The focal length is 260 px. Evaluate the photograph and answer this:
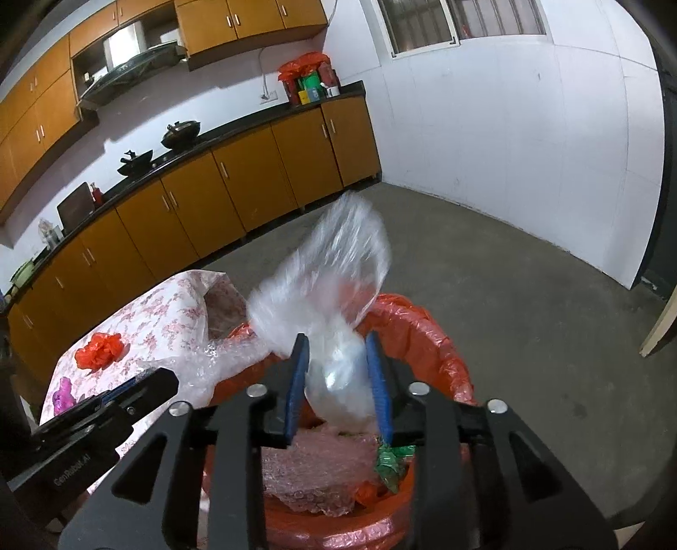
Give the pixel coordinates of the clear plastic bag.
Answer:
(334,292)

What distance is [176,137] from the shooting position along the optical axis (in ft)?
4.318

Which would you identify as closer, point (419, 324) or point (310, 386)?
point (310, 386)

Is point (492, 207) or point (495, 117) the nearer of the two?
point (495, 117)

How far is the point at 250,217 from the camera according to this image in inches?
66.78

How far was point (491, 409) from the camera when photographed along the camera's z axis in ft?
0.206

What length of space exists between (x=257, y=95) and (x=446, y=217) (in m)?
1.789

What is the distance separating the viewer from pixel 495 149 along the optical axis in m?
1.010

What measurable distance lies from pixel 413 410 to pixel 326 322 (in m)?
0.061

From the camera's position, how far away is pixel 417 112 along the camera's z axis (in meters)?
1.315

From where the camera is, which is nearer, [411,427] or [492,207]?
[411,427]

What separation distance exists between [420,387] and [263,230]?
1.876m

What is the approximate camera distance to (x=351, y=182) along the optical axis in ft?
6.333

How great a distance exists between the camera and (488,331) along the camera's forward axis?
2.479 feet

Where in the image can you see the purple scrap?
(64, 396)

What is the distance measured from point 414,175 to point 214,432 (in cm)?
188.2

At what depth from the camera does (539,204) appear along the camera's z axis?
93.1 cm

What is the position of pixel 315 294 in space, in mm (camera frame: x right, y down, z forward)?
(-11, 9, 119)

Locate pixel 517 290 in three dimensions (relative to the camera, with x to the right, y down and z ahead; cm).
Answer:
(69.3, 6.1, 83.6)
